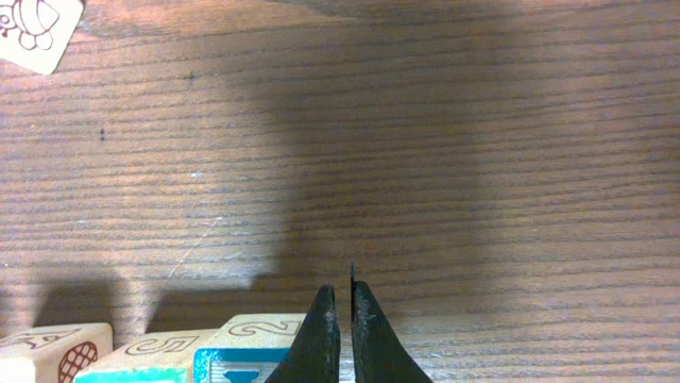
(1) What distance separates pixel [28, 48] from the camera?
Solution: I'd say 11.3 cm.
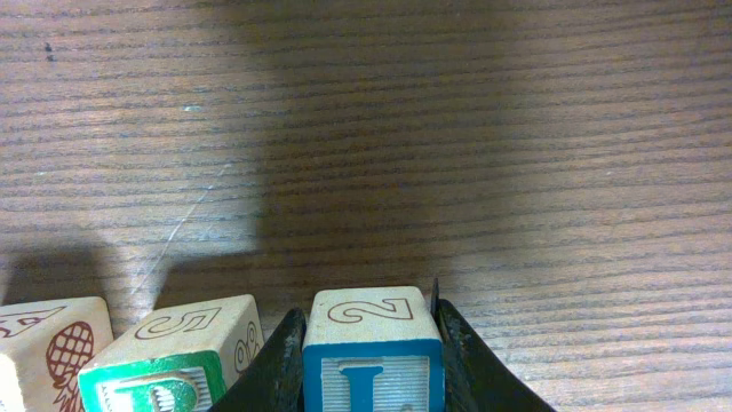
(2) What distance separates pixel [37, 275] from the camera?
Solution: I'd say 10.0 cm.
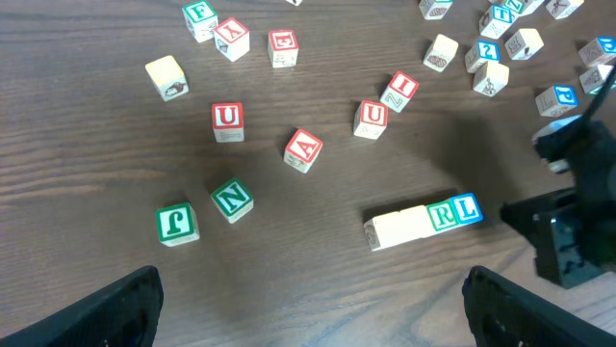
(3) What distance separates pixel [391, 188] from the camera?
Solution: I'd say 35.2 cm.
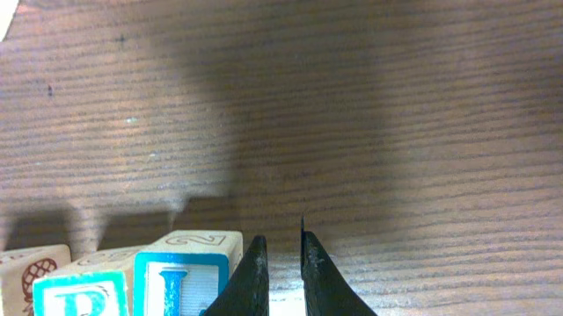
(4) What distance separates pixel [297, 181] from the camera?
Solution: I'd say 11.6 cm.
